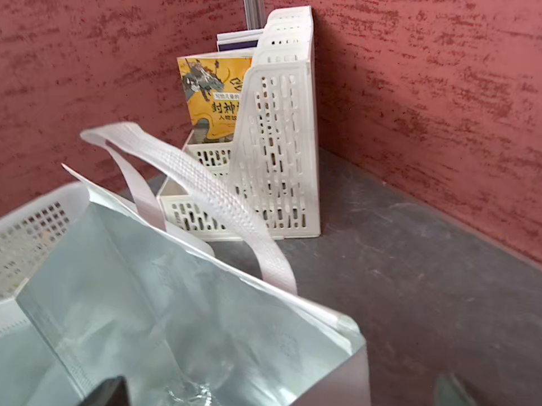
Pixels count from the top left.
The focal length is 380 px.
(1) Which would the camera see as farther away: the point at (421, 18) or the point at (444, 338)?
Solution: the point at (421, 18)
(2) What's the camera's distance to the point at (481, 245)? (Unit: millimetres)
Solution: 564 mm
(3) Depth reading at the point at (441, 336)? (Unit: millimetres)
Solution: 461 mm
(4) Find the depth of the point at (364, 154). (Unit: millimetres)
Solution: 769 mm
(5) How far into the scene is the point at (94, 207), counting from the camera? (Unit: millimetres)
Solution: 321 mm
